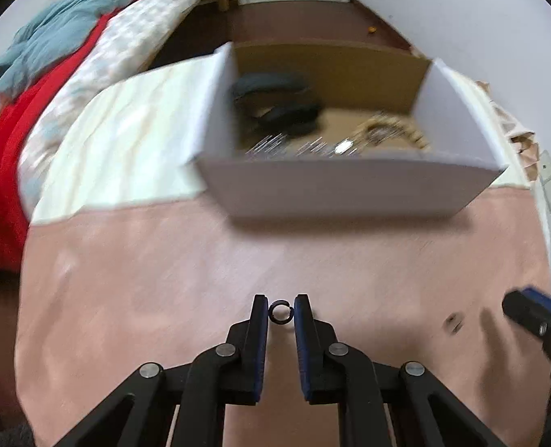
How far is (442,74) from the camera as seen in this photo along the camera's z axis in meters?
0.14

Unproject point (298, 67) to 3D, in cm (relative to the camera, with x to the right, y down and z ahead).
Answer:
(1.8, -12.4, 16.7)

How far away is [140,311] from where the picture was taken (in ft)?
0.47

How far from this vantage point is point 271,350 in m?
0.13

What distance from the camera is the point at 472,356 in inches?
4.52

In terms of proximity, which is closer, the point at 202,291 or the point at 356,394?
the point at 356,394

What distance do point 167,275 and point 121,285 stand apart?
0.134 ft

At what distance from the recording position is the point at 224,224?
0.17 m

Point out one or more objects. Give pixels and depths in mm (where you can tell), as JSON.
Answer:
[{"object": "small black ring", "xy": [280, 313]}, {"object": "pink mat", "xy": [197, 270], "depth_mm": 154}, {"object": "white box", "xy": [341, 182], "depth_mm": 121}]

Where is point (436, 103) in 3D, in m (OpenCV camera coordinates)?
(0.131, -0.101, 0.156)

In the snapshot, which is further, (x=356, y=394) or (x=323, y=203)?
(x=323, y=203)

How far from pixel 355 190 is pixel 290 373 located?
0.11 m

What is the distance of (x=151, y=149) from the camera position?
0.20 m

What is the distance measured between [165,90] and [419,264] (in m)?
0.30

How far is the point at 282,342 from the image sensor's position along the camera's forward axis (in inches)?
5.24

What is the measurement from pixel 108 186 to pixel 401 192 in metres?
0.23

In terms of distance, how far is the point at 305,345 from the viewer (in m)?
0.08

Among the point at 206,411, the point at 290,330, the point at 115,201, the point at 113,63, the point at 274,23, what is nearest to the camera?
the point at 206,411
